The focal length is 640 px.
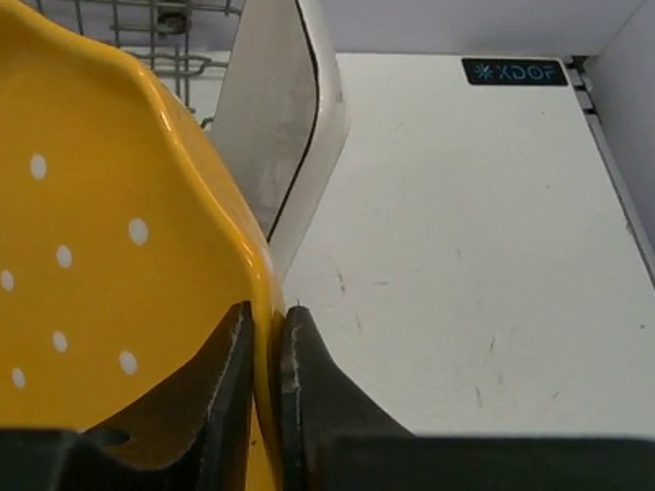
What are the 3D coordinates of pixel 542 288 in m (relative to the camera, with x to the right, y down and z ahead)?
(0.178, 0.036, 0.539)

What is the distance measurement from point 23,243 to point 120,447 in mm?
137

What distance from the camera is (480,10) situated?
59.6 cm

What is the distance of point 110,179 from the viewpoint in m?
0.17

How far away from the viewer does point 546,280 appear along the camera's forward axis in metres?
0.54

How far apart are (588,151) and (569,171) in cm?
3.7

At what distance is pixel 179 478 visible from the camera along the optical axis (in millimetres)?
65

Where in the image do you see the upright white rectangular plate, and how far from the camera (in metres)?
(293, 113), 0.265 metres

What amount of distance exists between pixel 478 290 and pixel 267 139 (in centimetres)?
28.2

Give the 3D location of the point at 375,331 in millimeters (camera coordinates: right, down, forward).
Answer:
(36, 65, 488)

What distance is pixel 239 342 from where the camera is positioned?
0.12 m

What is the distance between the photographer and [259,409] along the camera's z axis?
136 millimetres

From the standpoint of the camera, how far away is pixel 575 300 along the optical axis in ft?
1.78

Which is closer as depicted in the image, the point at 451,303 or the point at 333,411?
the point at 333,411

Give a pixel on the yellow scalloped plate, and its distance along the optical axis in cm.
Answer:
(20, 261), 18.8 cm

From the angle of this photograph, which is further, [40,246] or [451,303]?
[451,303]

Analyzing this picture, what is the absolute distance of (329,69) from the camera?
0.802 ft

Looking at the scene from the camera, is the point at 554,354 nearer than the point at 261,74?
No

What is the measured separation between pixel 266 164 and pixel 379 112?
30.4 centimetres
